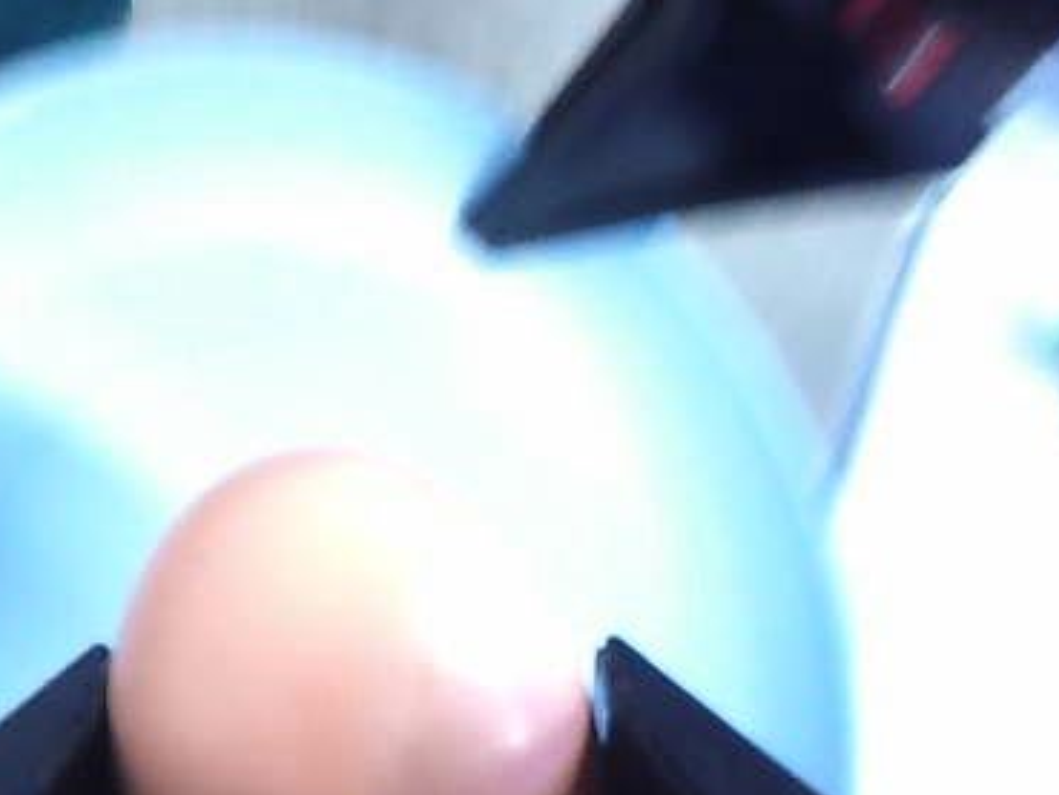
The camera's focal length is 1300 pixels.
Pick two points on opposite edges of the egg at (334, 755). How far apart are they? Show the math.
Real size: about 3.8 cm
Edge pixels: (117, 772), (592, 736)
Apparent size = sqrt((592 - 117)^2 + (772 - 736)^2) = 476 px
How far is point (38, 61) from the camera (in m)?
0.305
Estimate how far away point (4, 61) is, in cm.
30.2
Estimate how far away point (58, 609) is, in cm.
22.4
